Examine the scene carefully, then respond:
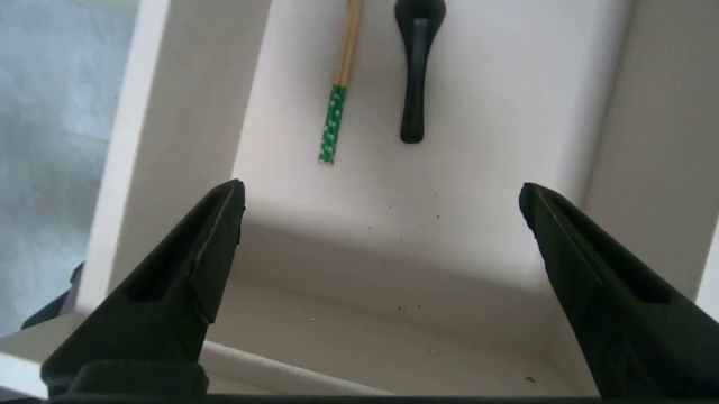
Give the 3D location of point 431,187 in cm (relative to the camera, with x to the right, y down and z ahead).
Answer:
(7.1, -1.2, 34.7)

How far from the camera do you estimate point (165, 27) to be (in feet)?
0.70

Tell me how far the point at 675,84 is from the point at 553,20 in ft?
0.41

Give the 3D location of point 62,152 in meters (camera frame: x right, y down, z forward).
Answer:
(-0.639, -0.106, 0.791)

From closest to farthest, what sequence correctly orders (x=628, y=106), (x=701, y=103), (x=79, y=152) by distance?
(x=701, y=103)
(x=628, y=106)
(x=79, y=152)

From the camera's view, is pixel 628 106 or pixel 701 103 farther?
pixel 628 106

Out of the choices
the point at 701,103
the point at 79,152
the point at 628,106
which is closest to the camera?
the point at 701,103

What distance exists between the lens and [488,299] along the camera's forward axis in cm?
34.3

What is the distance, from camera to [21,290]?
816 millimetres

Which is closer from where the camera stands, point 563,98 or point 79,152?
point 563,98

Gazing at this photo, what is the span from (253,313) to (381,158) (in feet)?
0.58

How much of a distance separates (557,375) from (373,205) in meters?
0.21

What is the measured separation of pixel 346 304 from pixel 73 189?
0.75 meters

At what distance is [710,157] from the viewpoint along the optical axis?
208 mm

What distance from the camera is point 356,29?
0.34m

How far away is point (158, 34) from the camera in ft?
0.70

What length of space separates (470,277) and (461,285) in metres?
0.01

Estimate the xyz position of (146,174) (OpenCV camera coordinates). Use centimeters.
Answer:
(-13.3, -1.7, 23.1)

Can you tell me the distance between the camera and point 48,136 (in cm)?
79.5

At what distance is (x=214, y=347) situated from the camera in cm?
22.8

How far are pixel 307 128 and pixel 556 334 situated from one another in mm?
295

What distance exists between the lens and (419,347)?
0.988 feet

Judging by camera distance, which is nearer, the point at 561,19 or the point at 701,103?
the point at 701,103
